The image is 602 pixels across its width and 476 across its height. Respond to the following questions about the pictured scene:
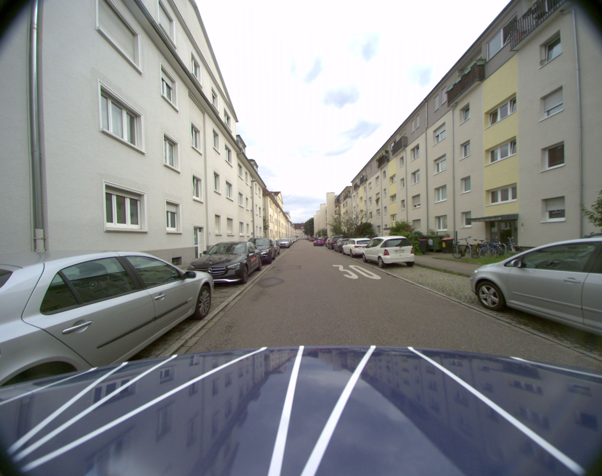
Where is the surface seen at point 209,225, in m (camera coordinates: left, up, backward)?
(6.18, 1.02, -14.11)

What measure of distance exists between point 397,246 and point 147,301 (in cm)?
1065

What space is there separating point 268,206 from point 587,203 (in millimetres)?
38251

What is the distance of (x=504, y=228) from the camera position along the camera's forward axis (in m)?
14.9

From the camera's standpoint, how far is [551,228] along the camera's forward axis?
36.0 ft

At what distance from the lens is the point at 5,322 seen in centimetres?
149

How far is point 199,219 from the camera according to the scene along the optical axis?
13026mm

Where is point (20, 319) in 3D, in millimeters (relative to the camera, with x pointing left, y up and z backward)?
(2070, -581, -1556)

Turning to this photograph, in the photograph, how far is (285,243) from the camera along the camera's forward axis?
3312 centimetres

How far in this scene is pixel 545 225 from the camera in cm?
1128

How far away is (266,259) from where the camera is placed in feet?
40.2

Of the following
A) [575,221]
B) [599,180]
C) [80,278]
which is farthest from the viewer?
[575,221]

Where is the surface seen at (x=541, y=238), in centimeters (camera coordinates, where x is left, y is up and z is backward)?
(-1298, 11, -1147)

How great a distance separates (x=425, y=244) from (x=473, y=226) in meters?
4.56

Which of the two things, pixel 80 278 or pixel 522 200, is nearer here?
pixel 80 278

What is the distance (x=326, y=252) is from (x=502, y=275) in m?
18.9

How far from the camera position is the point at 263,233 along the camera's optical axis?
34.7m

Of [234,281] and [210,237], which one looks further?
[210,237]

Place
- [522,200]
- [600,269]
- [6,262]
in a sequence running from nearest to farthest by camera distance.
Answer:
[600,269] < [6,262] < [522,200]

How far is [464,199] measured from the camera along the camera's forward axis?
16789 mm

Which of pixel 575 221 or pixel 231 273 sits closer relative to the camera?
pixel 231 273

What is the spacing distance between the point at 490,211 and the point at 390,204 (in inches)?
649

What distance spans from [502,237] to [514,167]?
4631mm
